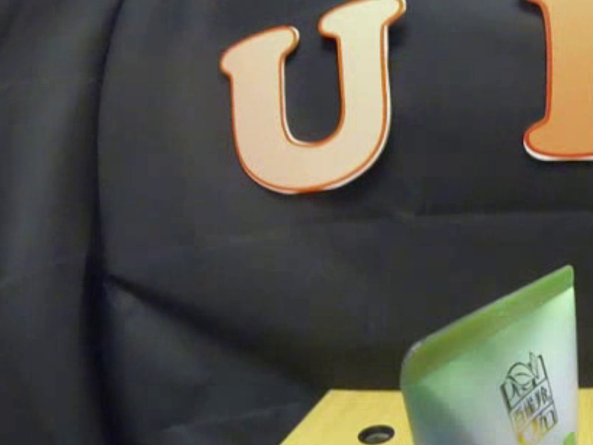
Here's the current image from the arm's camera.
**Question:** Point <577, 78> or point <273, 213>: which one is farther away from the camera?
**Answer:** point <273, 213>

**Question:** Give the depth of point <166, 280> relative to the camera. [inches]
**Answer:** 33.8

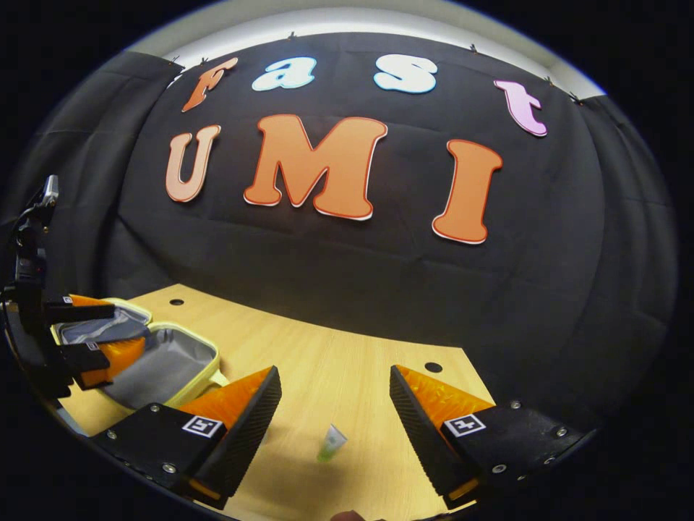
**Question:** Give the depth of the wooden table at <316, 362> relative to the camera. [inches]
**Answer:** 20.3

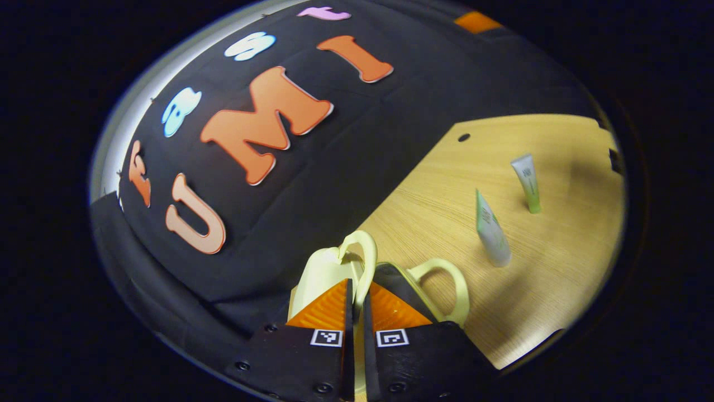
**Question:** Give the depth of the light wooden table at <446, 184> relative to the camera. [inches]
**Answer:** 18.0

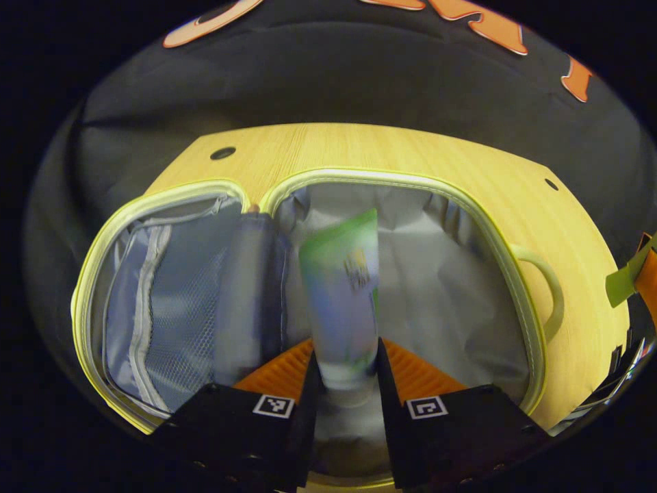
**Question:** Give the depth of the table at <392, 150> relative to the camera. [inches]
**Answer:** 15.6

